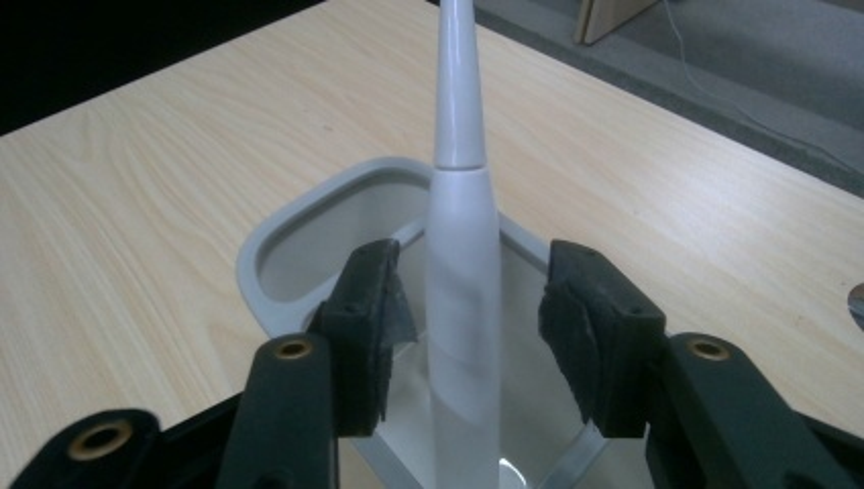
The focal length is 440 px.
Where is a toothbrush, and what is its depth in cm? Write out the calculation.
Position in the image: (461, 296)
Edge pixels: (426, 244), (500, 244)
Size in the image = 500 - 426 = 74 px
Physical size ≈ 1.8 cm
Distance = focal length · physical size / size in the image = 440 · 1.8 / 74 = 10.7 cm
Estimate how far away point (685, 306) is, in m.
0.25
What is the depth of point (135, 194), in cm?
30.9
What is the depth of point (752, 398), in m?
0.06
